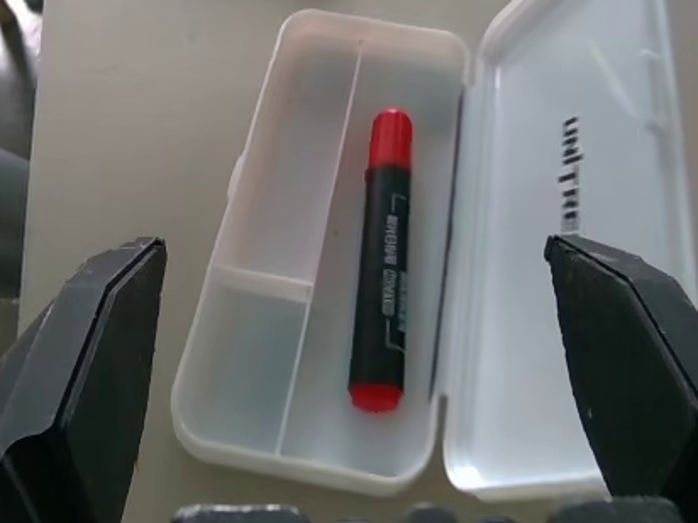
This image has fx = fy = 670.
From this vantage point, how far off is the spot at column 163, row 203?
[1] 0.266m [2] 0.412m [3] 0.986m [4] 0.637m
1

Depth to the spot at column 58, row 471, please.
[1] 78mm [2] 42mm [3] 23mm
1

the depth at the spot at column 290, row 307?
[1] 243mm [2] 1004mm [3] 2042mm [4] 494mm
1

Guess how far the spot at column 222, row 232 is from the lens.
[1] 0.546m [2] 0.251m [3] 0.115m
2

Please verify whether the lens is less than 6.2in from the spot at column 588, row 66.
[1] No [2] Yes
1

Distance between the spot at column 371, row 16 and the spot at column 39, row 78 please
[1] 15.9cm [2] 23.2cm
1

